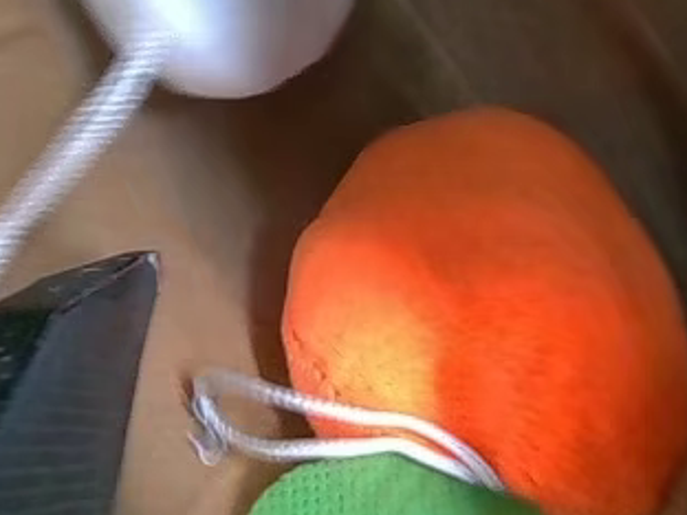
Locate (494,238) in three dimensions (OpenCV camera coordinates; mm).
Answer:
(23, -3, 134)

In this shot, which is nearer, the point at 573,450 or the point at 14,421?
the point at 14,421

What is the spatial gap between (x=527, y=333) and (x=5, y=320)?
76mm

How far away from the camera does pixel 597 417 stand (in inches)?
4.99

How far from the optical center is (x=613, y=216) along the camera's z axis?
0.149 metres

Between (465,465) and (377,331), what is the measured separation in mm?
23

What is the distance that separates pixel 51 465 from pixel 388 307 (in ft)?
0.210

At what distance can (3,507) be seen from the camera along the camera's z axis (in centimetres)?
6.9

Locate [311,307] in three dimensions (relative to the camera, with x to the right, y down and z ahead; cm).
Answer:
(-0.5, 0.8, 13.6)

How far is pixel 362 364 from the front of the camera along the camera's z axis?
13.1 centimetres

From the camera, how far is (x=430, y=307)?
0.130 metres

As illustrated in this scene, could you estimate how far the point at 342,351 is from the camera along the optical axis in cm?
13.3

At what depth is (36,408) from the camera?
0.072 meters

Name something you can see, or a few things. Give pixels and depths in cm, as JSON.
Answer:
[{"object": "orange toy", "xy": [487, 318], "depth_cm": 12.8}]

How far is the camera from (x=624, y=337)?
0.432ft

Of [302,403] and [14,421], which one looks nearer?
[14,421]

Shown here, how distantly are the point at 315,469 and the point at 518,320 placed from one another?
0.121ft
